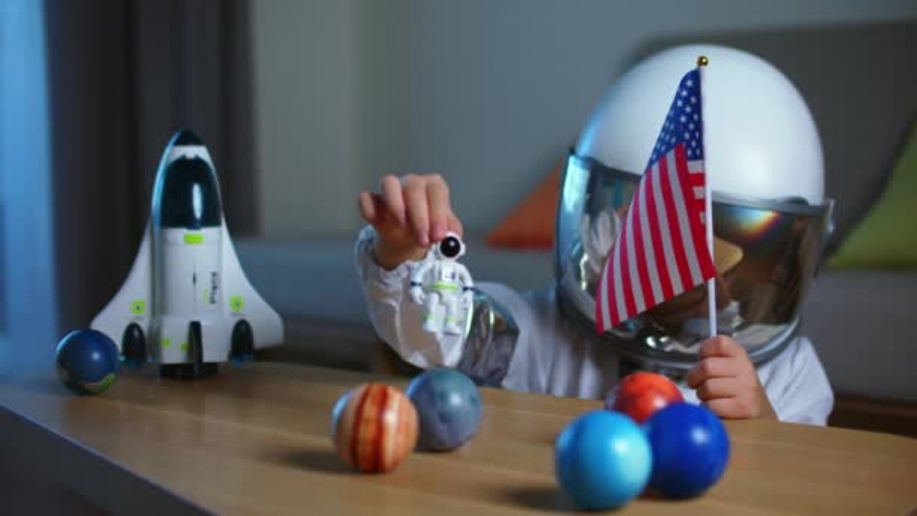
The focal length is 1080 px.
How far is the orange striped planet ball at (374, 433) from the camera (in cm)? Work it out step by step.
Opposite edges: (375, 382), (374, 473)
Actual span ≈ 6.0 cm
Apparent span = √((375 − 374)² + (473 − 382)²) = 91 px
Depth = focal length × actual span / apparent span = 1080 × 6.0 / 91 = 71.2 cm
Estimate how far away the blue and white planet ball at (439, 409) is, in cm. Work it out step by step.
Opposite edges: (444, 367), (444, 452)
Actual span ≈ 6.0 cm
Apparent span = 452 − 367 = 85 px
Depth = focal length × actual span / apparent span = 1080 × 6.0 / 85 = 76.2 cm
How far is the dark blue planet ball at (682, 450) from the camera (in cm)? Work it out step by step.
Opposite edges: (688, 402), (689, 499)
Actual span ≈ 5.9 cm
Apparent span = √((689 − 688)² + (499 − 402)²) = 97 px
Depth = focal length × actual span / apparent span = 1080 × 5.9 / 97 = 65.7 cm
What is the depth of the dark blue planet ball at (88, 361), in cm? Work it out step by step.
Opposite edges: (87, 328), (87, 394)
Actual span ≈ 6.1 cm
Apparent span = 394 − 328 = 66 px
Depth = focal length × actual span / apparent span = 1080 × 6.1 / 66 = 99.8 cm
